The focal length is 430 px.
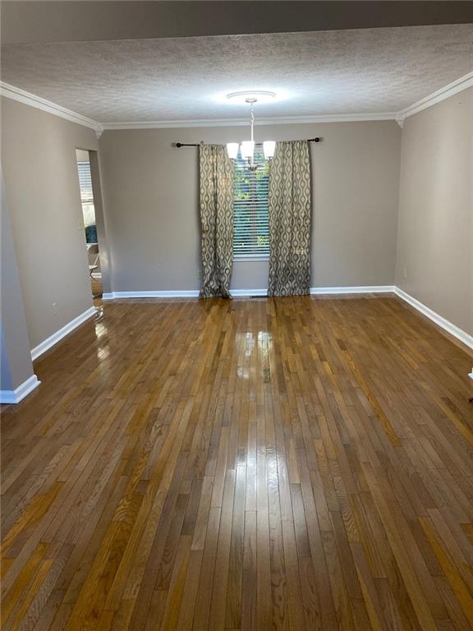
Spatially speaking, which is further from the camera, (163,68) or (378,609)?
(163,68)

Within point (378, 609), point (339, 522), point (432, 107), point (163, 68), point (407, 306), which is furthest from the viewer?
point (407, 306)

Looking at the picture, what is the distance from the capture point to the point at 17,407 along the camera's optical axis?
3.36m

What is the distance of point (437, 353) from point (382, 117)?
142 inches

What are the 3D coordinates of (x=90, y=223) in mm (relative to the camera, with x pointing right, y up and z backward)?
(-2912, 1846, -8539)

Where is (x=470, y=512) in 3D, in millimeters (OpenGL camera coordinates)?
(1164, -980, -2129)

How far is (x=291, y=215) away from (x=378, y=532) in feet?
16.3

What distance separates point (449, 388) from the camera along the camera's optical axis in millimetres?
3445

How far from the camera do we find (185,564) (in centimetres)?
189

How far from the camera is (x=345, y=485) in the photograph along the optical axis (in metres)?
2.35

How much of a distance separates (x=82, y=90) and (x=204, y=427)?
321 cm

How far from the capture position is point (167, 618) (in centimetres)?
165

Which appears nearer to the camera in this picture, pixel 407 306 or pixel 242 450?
pixel 242 450

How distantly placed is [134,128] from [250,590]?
596 centimetres

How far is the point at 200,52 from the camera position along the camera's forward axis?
2.83m

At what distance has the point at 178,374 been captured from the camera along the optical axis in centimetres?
391

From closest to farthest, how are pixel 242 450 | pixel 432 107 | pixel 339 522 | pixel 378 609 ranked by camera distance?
1. pixel 378 609
2. pixel 339 522
3. pixel 242 450
4. pixel 432 107

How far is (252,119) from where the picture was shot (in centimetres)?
530

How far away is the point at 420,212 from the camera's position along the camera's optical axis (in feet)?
18.0

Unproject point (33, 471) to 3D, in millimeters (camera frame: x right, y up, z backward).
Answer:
(-1219, -934, -2564)

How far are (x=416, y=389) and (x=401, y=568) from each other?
6.11ft

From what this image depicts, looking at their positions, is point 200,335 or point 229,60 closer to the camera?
point 229,60

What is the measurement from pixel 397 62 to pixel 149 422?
3.26 meters
